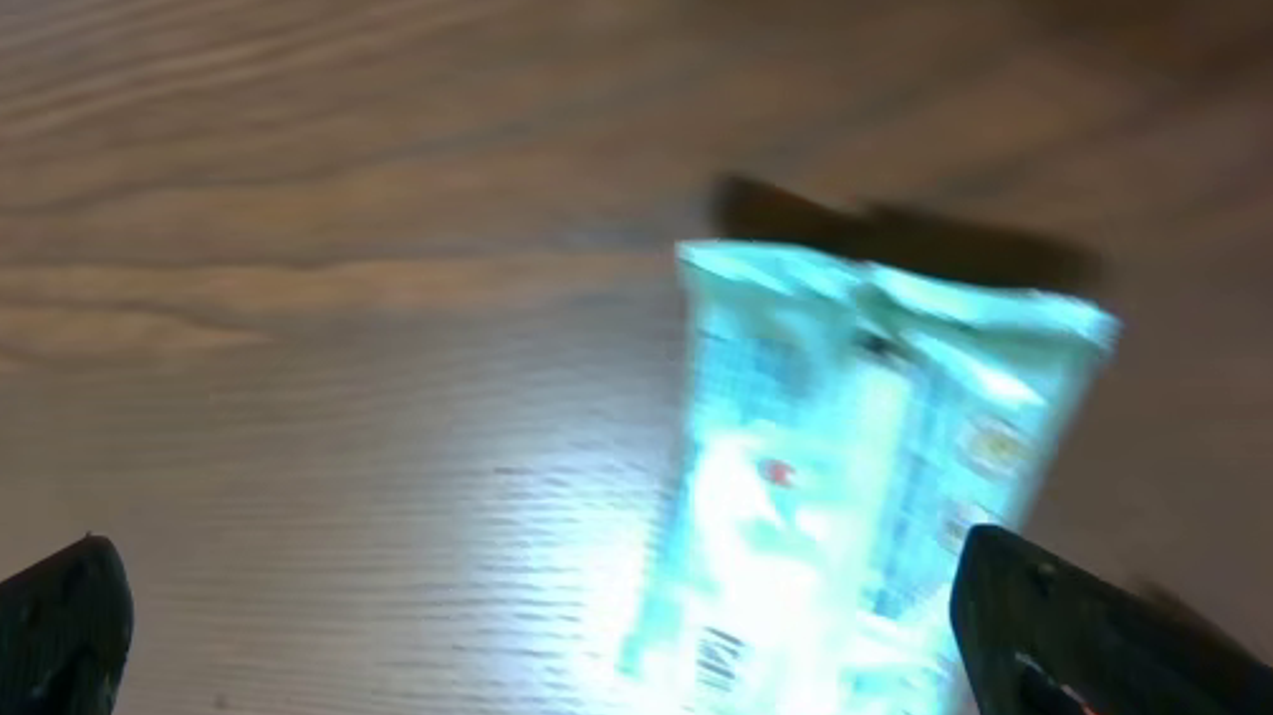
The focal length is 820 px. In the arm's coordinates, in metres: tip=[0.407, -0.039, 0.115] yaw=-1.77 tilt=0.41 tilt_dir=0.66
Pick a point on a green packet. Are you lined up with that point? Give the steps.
Green packet: pixel (890, 382)
Where the gripper would land: (678, 362)
Offset right in the image ≈ 0.048 m
Offset up in the image ≈ 0.006 m (measured in the arm's xy plane; from this camera angle, the point appears below the landing spot)
Image right, in the arm's axes = (cos(yaw), sin(yaw)) = (cos(-1.77), sin(-1.77)) = (-0.198, -0.980)
Image up, in the arm's axes = (-sin(yaw), cos(yaw)) = (0.980, -0.198)
Move = offset right × image right + offset up × image up = 0.048 × (-0.198, -0.980) + 0.006 × (0.980, -0.198) = (-0.004, -0.048) m
Goal = tip + move = (0.407, -0.039) + (-0.004, -0.048) = (0.403, -0.087) m
Distance to move = √((-0.004)² + (-0.048)²) = 0.048 m
Lined up (within 0.02 m)? 0.048 ≥ 0.02, so no
